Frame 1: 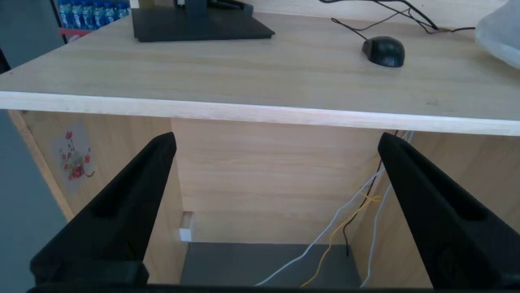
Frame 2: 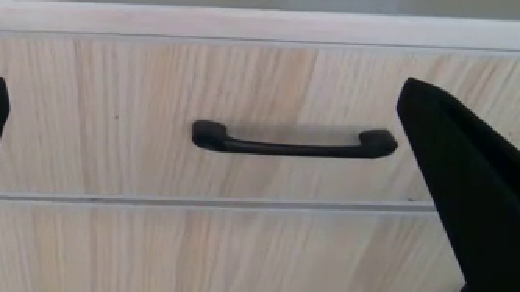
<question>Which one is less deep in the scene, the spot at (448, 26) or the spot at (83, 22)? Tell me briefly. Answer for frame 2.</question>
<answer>The spot at (83, 22), I think.</answer>
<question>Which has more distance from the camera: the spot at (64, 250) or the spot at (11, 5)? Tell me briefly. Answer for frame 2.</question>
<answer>Farther: the spot at (64, 250)</answer>
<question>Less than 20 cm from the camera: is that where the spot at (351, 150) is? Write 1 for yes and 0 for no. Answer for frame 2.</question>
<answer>0</answer>
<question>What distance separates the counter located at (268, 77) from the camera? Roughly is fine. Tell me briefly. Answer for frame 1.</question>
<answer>Depth: 31 cm.</answer>
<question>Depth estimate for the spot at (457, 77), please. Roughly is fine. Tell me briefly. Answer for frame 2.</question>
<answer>Looks like 32 cm.</answer>
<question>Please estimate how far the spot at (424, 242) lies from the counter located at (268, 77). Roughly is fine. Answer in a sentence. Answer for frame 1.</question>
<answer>That's roughly 25 cm.</answer>
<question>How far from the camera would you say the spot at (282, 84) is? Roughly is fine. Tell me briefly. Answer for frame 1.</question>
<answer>Depth: 30 cm.</answer>
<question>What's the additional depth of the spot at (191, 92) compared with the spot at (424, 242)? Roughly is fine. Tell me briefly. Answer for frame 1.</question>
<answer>About 17 cm.</answer>
